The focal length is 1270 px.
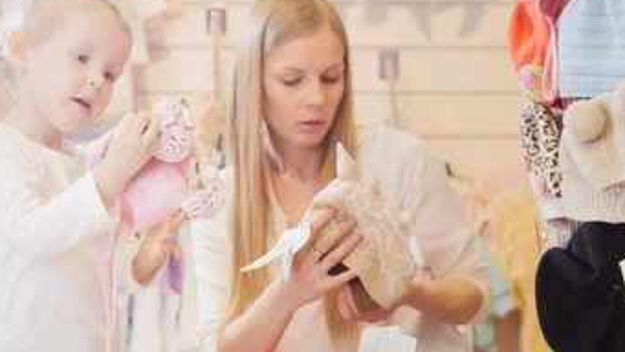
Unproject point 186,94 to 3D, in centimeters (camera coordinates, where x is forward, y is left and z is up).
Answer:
(419, 42, 27)

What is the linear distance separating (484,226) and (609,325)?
1.73 m

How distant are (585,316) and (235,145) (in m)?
0.78

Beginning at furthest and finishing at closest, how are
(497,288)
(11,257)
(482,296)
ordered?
(497,288) > (482,296) > (11,257)

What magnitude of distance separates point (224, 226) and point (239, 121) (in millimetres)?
224

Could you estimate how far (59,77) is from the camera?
7.11 ft

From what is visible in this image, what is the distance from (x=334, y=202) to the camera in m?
2.18

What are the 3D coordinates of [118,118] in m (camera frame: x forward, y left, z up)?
(4.00, 0.61, 0.18)

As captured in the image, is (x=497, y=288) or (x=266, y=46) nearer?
(x=266, y=46)

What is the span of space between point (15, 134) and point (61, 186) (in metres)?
0.12

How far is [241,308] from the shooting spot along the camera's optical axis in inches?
97.8

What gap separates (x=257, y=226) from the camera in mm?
2498

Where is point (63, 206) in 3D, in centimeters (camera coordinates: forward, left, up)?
(203, 40, -5)

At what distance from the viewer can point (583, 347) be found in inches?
87.6

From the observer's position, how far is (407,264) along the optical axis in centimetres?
221

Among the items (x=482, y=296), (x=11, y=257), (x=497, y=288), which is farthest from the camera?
(x=497, y=288)

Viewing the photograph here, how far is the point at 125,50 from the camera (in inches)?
87.9

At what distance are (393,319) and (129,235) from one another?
58 cm

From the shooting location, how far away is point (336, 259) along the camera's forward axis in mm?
2190

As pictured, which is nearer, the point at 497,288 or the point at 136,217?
the point at 136,217

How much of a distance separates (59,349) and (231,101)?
2.27 feet

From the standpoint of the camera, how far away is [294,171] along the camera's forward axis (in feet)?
8.57

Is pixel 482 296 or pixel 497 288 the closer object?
pixel 482 296
